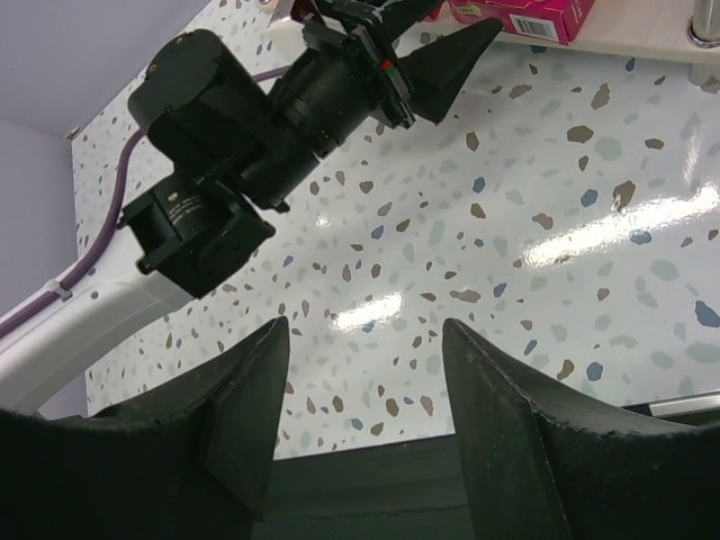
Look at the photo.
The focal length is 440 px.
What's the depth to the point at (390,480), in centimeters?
45.1 cm
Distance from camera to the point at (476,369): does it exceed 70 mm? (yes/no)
Yes
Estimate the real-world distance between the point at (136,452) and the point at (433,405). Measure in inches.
16.1 in
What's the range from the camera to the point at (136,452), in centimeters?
5.2 cm
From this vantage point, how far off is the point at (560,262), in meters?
0.383 m
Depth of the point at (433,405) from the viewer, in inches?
17.2 in
